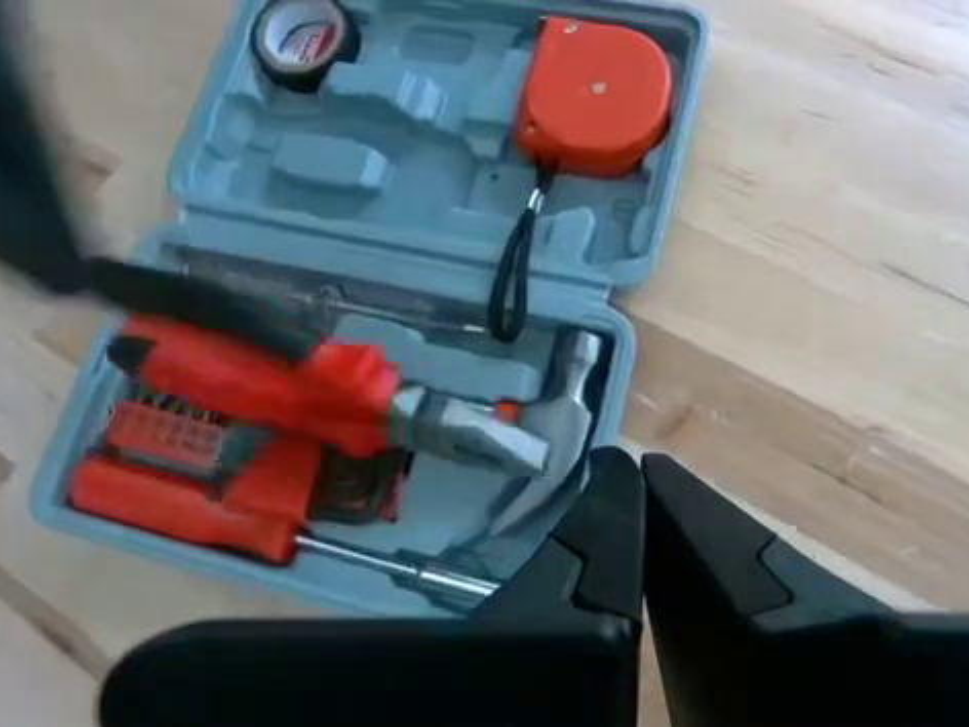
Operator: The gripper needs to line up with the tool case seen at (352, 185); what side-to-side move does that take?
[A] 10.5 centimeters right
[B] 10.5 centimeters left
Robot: B
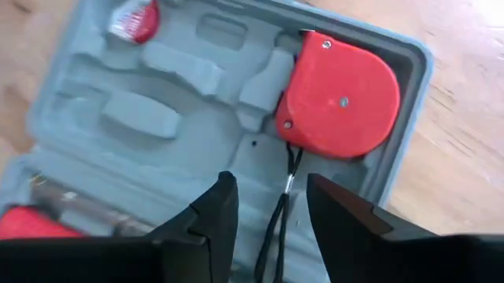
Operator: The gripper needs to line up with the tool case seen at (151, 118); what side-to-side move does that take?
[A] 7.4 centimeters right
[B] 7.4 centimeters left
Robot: B
